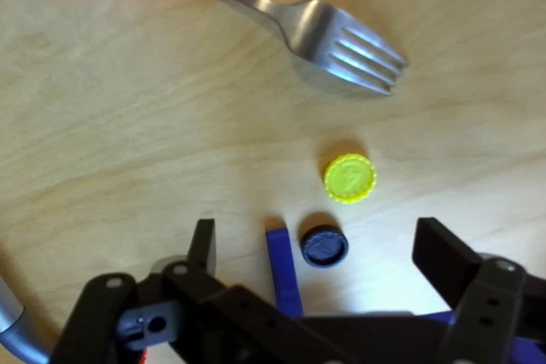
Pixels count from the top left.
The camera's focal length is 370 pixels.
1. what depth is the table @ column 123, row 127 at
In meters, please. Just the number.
0.211
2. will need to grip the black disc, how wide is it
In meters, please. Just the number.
0.030
